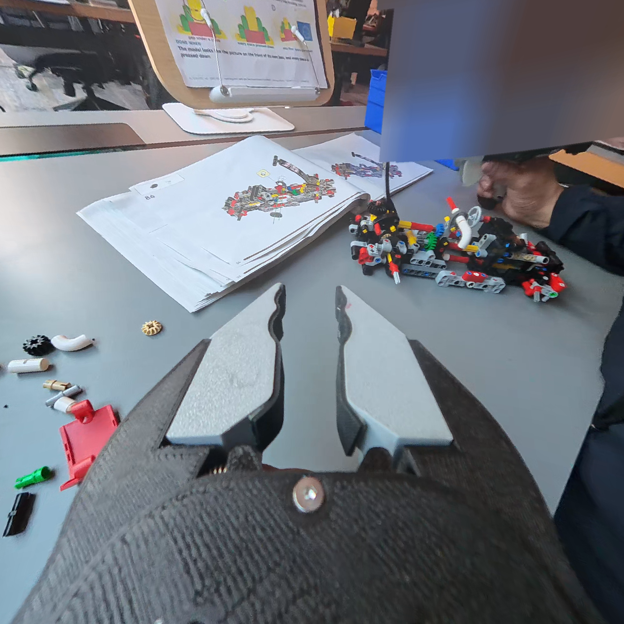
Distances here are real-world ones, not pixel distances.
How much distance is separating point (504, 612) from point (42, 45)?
1.89 meters

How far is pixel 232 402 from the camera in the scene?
72 mm

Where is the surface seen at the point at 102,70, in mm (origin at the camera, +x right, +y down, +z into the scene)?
(-1290, -1486, 1610)

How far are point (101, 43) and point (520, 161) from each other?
1767 millimetres

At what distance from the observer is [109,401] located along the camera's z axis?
0.527 feet

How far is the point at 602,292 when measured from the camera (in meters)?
0.32

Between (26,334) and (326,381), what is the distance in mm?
210

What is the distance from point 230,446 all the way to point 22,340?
210 mm

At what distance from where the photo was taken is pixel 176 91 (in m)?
0.35

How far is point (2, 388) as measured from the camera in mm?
156

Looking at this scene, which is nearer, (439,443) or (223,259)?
(439,443)

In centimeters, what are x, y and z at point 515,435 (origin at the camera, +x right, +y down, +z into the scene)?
(14.5, 8.8, 18.7)

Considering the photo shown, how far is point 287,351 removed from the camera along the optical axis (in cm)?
20.3

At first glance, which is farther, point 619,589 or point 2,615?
point 619,589

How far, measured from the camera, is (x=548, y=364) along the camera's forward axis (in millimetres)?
234

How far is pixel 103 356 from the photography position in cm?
17.8

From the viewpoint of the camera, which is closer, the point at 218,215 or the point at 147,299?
the point at 147,299

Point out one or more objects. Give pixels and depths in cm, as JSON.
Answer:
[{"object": "open instruction booklet", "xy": [236, 216], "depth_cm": 29.1}, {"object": "green pin", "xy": [33, 477], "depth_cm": 12.8}, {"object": "wooden-framed stand", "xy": [243, 94], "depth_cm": 39.3}, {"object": "red panel", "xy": [86, 439], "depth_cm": 14.3}, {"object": "grey table", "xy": [67, 253], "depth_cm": 23.3}, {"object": "black gear", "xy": [36, 345], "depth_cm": 16.8}]
